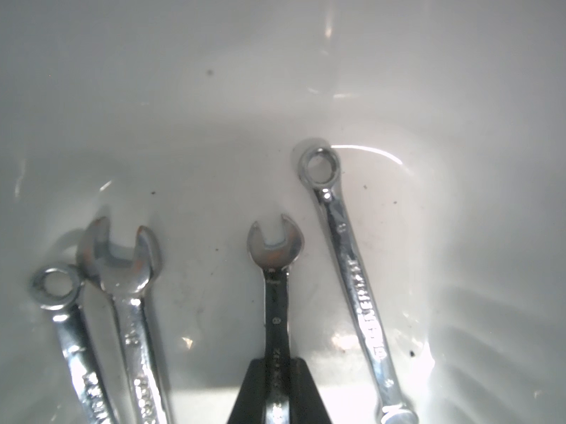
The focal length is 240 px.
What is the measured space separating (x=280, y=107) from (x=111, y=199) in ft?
0.21

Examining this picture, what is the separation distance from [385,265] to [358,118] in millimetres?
50

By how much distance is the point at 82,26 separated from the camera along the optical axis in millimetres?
73

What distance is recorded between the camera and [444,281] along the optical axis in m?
0.09

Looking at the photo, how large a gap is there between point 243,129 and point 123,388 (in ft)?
0.33

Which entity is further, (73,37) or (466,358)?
(466,358)

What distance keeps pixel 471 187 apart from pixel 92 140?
5.00 inches

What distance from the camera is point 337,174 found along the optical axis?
83 mm

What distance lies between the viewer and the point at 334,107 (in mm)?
80

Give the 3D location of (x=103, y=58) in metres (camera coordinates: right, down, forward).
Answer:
(-0.055, -0.044, 0.074)

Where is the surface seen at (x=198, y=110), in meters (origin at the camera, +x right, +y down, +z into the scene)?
(-0.027, -0.030, 0.078)

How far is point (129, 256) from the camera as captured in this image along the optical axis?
82mm

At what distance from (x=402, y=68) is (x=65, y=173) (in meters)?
0.11

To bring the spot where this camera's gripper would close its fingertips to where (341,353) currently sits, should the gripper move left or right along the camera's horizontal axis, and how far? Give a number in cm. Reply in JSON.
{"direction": "right", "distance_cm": 2.6}

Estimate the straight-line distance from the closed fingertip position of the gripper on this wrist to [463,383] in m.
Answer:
0.08

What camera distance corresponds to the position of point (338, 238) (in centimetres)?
8.6

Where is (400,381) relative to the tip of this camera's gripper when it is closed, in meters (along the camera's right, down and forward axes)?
(0.051, 0.010, 0.004)

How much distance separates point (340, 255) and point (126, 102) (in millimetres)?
86

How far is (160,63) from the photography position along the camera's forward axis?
0.07 m

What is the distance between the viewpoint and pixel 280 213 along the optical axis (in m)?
0.08

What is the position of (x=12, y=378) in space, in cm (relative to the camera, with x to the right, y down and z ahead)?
(-10.2, 5.9, 8.3)

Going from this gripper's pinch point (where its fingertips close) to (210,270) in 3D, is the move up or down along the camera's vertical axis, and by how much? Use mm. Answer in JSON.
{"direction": "up", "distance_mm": 35}

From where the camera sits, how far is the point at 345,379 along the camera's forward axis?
95 millimetres
